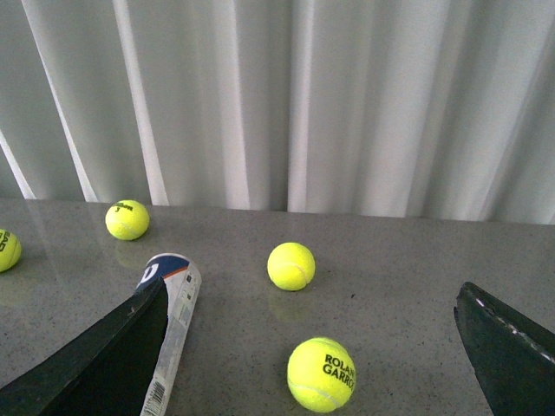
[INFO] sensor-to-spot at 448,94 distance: 59 cm.
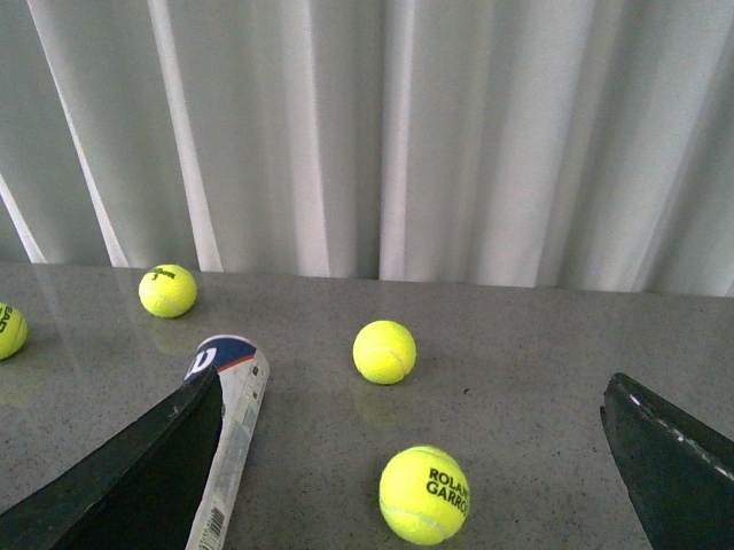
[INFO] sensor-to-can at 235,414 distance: 38 cm.
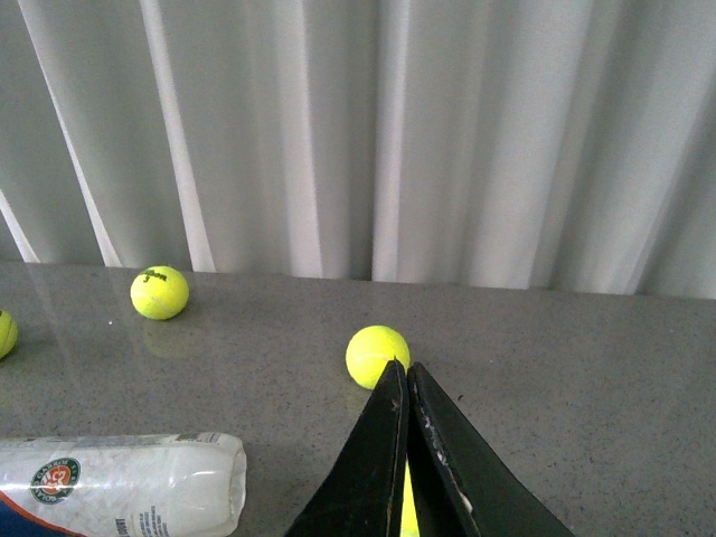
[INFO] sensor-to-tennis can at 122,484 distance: 28 cm.
